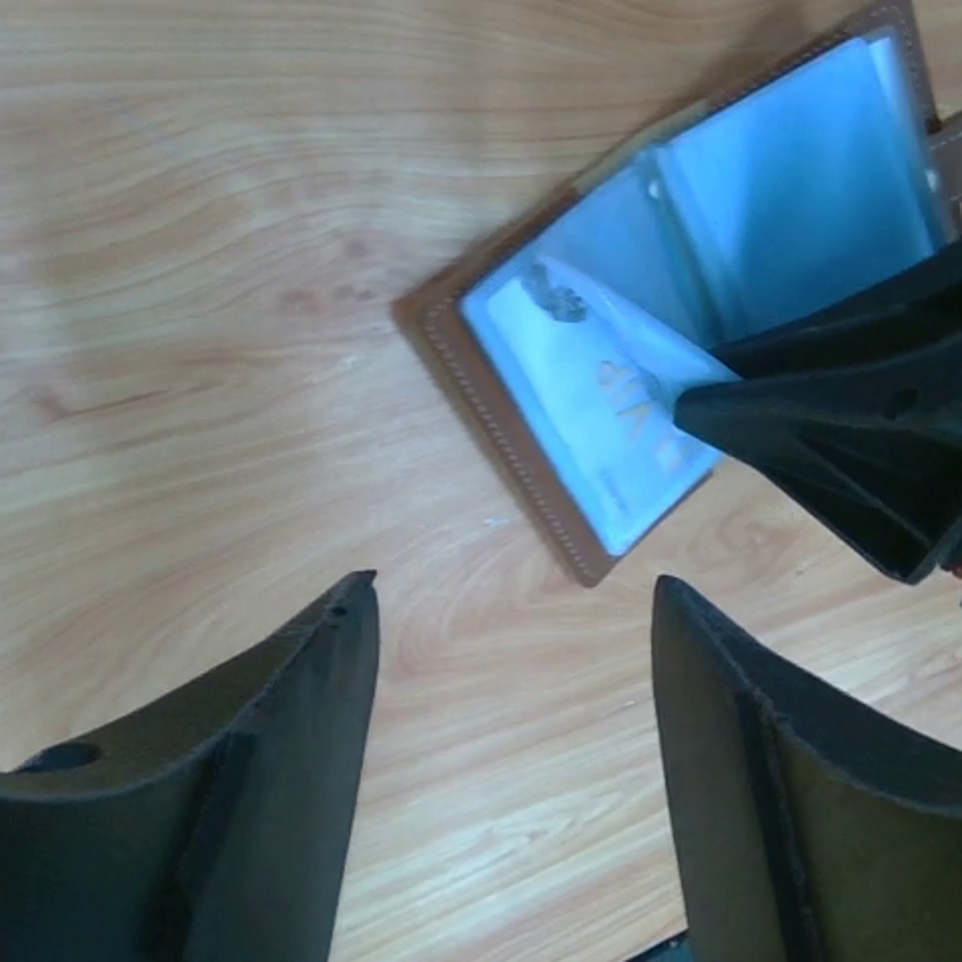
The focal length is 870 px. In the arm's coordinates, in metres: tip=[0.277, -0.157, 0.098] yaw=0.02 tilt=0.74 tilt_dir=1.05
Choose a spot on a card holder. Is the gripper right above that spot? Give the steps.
Card holder: at (644, 271)
Going straight down, the gripper lands at: (367, 467)
Gap right in the image: about 0.075 m
Gap up in the image: about 0.051 m
Image right, in the arm's axes = (cos(yaw), sin(yaw)) = (cos(0.02), sin(0.02)) = (1.000, 0.020)
Image up, in the arm's axes = (-sin(yaw), cos(yaw)) = (-0.020, 1.000)
Move = gap right * image right + gap up * image up = 0.075 * (1.000, 0.020) + 0.051 * (-0.020, 1.000) = (0.074, 0.052) m
Target = tip + move = (0.277, -0.157) + (0.074, 0.052) = (0.351, -0.105) m
Distance to move = sqrt(0.074^2 + 0.052^2) = 0.090 m
Lined up (within 0.02 m)? 0.090 >= 0.02, so no
